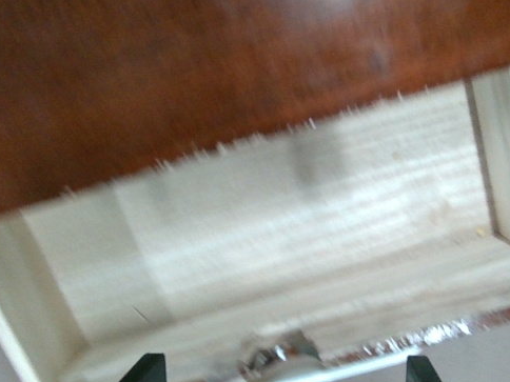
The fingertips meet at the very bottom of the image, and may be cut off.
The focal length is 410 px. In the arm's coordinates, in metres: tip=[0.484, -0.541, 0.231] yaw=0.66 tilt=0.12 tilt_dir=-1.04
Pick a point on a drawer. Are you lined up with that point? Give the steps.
Drawer: at (288, 248)
Where the gripper would land: (299, 275)
Error right in the image ≈ -0.007 m
Error up in the image ≈ 0.020 m
Image right, in the arm's axes = (cos(yaw), sin(yaw)) = (cos(0.66), sin(0.66)) = (0.790, 0.613)
Image up, in the arm's axes = (-sin(yaw), cos(yaw)) = (-0.613, 0.790)
Move = error right · image right + error up · image up = -0.007 · (0.790, 0.613) + 0.020 · (-0.613, 0.790) = (-0.018, 0.012) m
Goal = tip + move = (0.484, -0.541) + (-0.018, 0.012) = (0.466, -0.529) m
Distance to move = √((-0.018)² + 0.012²) = 0.022 m
Lined up (within 0.02 m)? 0.022 ≥ 0.02, so no
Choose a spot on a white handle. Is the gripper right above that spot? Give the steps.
White handle: at (288, 378)
Where the gripper would land: (299, 275)
Error right in the image ≈ -0.005 m
Error up in the image ≈ -0.039 m
Image right, in the arm's axes = (cos(yaw), sin(yaw)) = (cos(0.66), sin(0.66)) = (0.790, 0.613)
Image up, in the arm's axes = (-sin(yaw), cos(yaw)) = (-0.613, 0.790)
Move = error right · image right + error up · image up = -0.005 · (0.790, 0.613) + (-0.039) · (-0.613, 0.790) = (0.020, -0.034) m
Goal = tip + move = (0.484, -0.541) + (0.020, -0.034) = (0.504, -0.575) m
Distance to move = √(0.020² + (-0.034)²) = 0.039 m
Lined up (within 0.02 m)? 0.039 ≥ 0.02, so no
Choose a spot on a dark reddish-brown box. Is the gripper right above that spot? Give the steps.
Dark reddish-brown box: at (235, 59)
Where the gripper would land: (299, 275)
Error right in the image ≈ -0.020 m
Error up in the image ≈ 0.127 m
Image right, in the arm's axes = (cos(yaw), sin(yaw)) = (cos(0.66), sin(0.66)) = (0.790, 0.613)
Image up, in the arm's axes = (-sin(yaw), cos(yaw)) = (-0.613, 0.790)
Move = error right · image right + error up · image up = -0.020 · (0.790, 0.613) + 0.127 · (-0.613, 0.790) = (-0.094, 0.088) m
Goal = tip + move = (0.484, -0.541) + (-0.094, 0.088) = (0.390, -0.453) m
Distance to move = √((-0.094)² + 0.088²) = 0.129 m
Lined up (within 0.02 m)? 0.129 ≥ 0.02, so no
